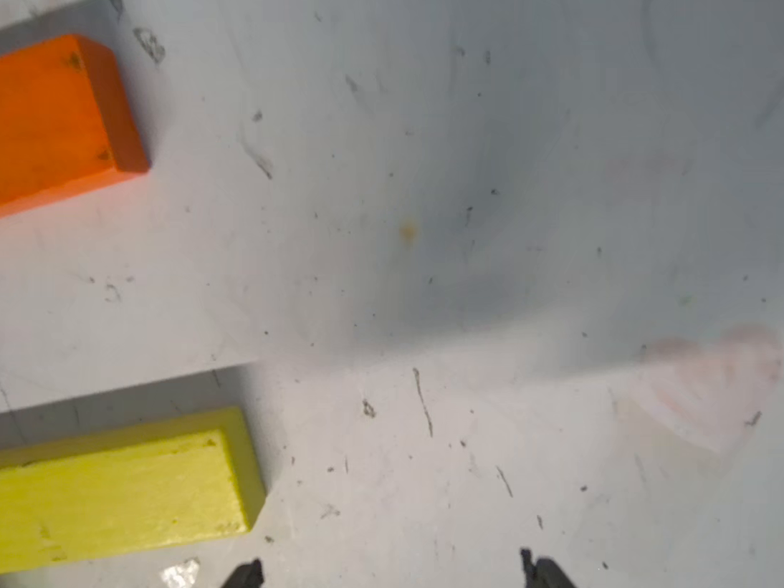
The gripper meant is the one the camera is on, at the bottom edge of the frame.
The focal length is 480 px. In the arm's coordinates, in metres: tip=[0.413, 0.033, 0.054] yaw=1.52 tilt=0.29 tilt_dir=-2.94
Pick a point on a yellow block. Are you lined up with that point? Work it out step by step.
Yellow block: pixel (144, 486)
Where the gripper would land: (396, 471)
Offset right in the picture ≈ -0.065 m
Offset up in the picture ≈ 0.000 m
Picture right, in the arm's axes = (cos(yaw), sin(yaw)) = (cos(1.52), sin(1.52)) = (0.051, 0.999)
Picture up, in the arm's axes = (-sin(yaw), cos(yaw)) = (-0.999, 0.051)
Move = offset right * picture right + offset up * picture up = -0.065 * (0.051, 0.999) + 0.000 * (-0.999, 0.051) = (-0.003, -0.065) m
Target = tip + move = (0.413, 0.033) + (-0.003, -0.065) = (0.410, -0.032) m
Distance to move = sqrt((-0.003)^2 + (-0.065)^2) = 0.065 m
Lined up (within 0.02 m)? 0.065 >= 0.02, so no
